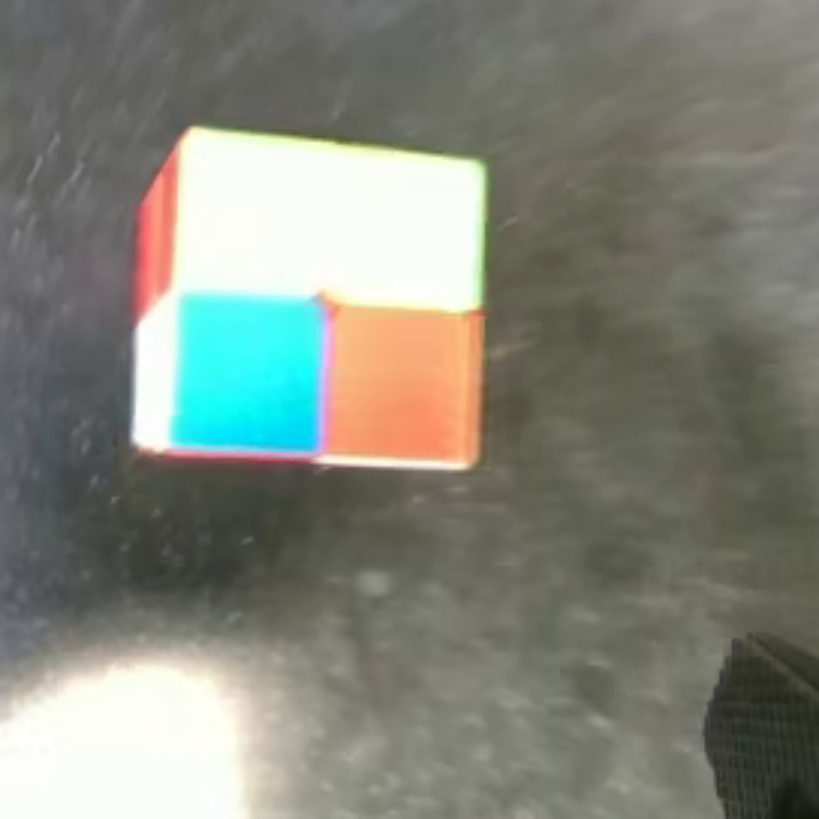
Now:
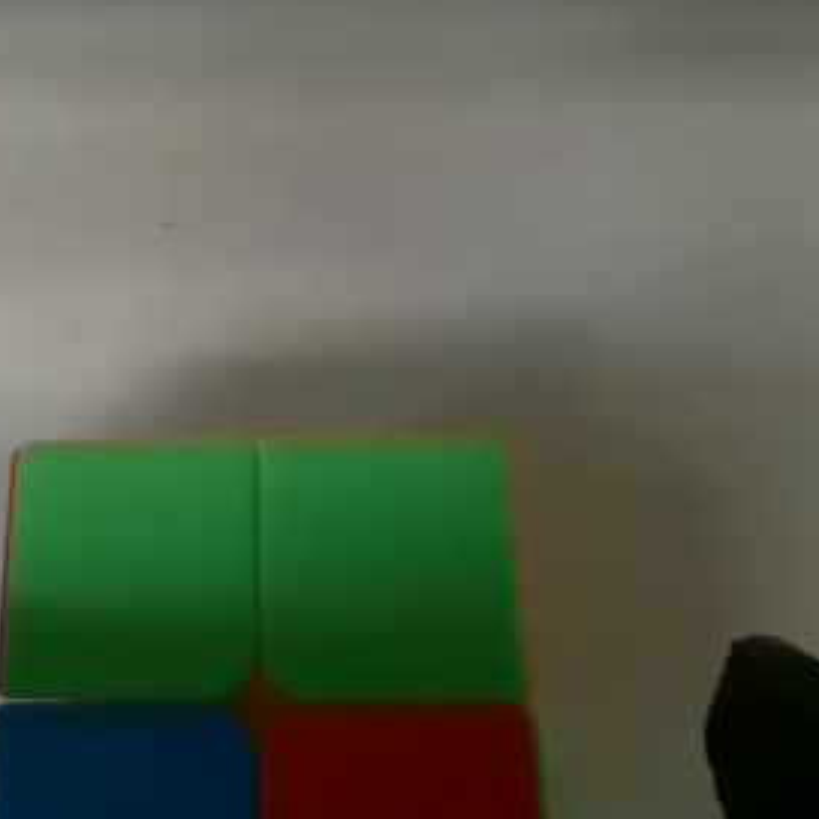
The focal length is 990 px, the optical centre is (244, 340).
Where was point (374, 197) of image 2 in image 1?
out of view
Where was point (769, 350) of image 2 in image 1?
out of view
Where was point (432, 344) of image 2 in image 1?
out of view
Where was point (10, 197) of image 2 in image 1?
out of view
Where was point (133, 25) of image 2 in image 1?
out of view
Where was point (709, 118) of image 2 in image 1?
out of view
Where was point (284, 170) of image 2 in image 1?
out of view
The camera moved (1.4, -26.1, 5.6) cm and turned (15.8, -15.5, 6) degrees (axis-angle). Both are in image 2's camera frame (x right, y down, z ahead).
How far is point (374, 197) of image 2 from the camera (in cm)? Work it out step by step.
In image 1: out of view, so can't triangulate
Depth by eye ≈ 17.9 cm
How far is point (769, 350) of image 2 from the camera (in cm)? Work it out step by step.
In image 1: out of view, so can't triangulate
Depth by eye ≈ 16.7 cm
